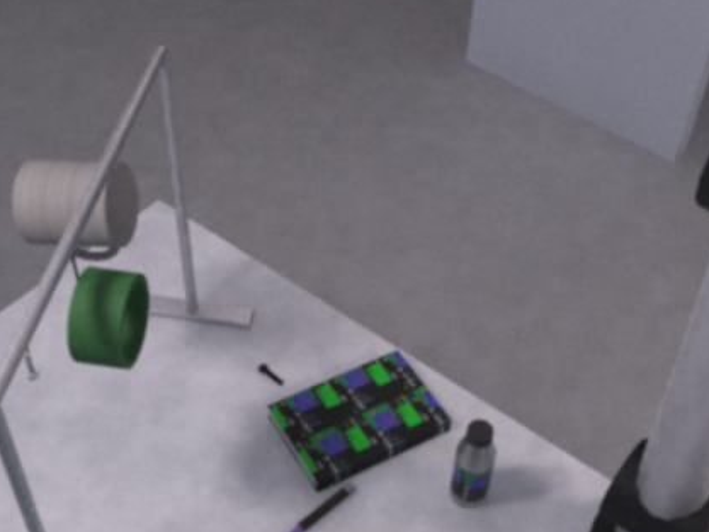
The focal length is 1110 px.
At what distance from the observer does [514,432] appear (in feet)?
4.46

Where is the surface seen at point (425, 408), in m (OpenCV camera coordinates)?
(0.088, 0.176, 1.355)

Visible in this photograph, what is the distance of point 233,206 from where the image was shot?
2859 millimetres

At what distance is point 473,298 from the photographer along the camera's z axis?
2.66 m

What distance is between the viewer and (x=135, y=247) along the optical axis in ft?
5.13

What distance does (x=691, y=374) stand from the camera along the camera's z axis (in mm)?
938

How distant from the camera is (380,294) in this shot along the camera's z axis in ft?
8.73

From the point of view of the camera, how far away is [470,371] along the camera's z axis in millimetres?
2505

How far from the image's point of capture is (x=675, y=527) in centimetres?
110.9

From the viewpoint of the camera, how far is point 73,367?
4.632 feet
